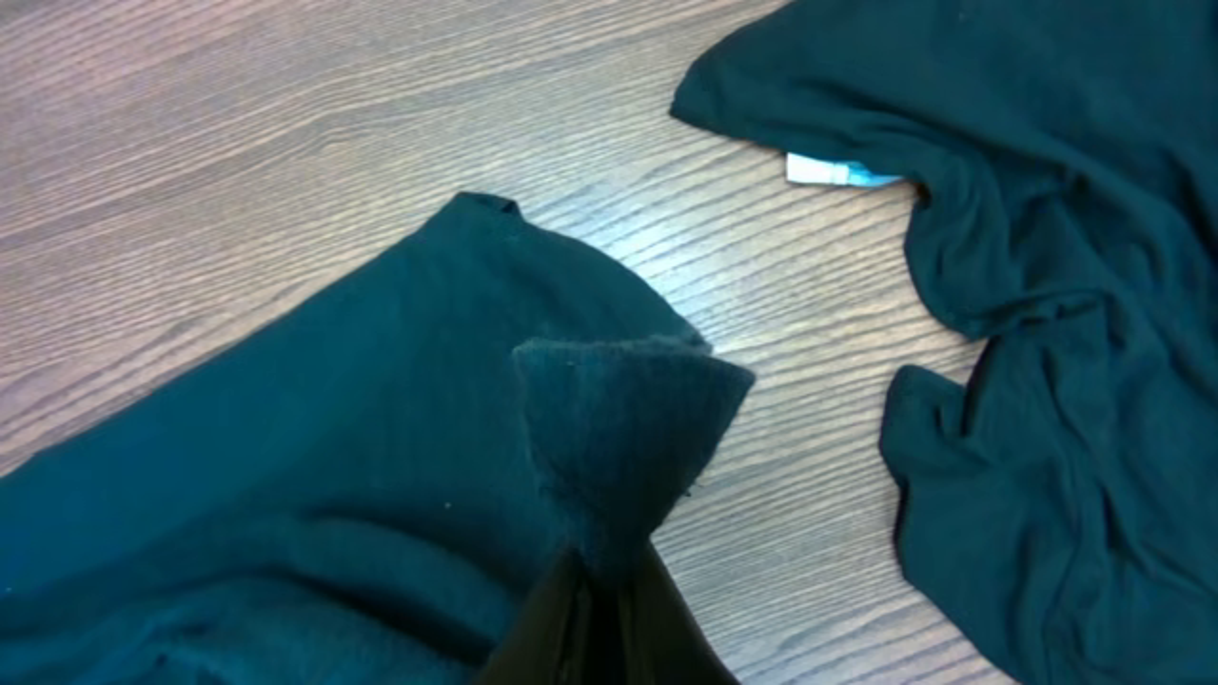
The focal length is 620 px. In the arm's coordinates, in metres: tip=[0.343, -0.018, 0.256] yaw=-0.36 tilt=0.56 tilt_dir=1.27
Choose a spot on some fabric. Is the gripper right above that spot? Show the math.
Fabric: pixel (1034, 103)
Going straight down, the gripper lands at: (621, 459)
Error right in the image ≈ 0.227 m
Error up in the image ≈ 0.194 m
Image right, in the arm's axes = (cos(yaw), sin(yaw)) = (cos(-0.36), sin(-0.36)) = (0.936, -0.352)
Image up, in the arm's axes = (-sin(yaw), cos(yaw)) = (0.352, 0.936)
Move = error right × image right + error up × image up = 0.227 × (0.936, -0.352) + 0.194 × (0.352, 0.936) = (0.281, 0.102) m
New position = tip + move = (0.343, -0.018) + (0.281, 0.102) = (0.624, 0.084) m
Distance to move = √(0.281² + 0.102²) = 0.299 m
Lined up (within 0.02 m)? 0.299 ≥ 0.02, so no
